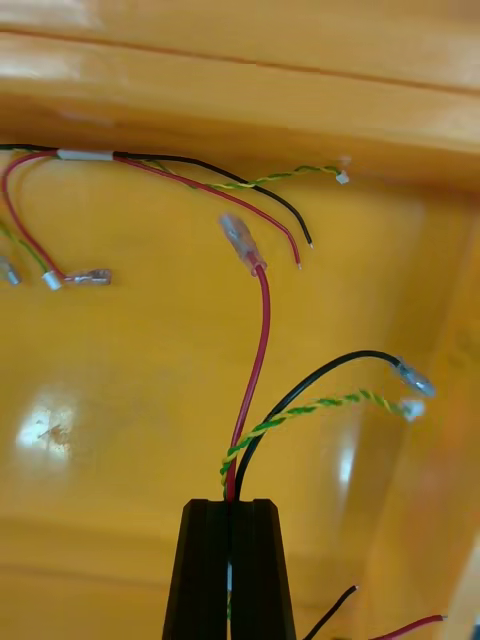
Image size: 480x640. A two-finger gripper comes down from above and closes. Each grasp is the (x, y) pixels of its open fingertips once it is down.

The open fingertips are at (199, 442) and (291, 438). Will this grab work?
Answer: Yes

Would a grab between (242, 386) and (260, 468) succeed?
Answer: Yes

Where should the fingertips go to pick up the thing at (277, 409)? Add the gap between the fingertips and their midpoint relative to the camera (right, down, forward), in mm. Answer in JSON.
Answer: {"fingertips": [[182, 415], [340, 431]], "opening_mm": 66, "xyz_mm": [12, 43, 162]}

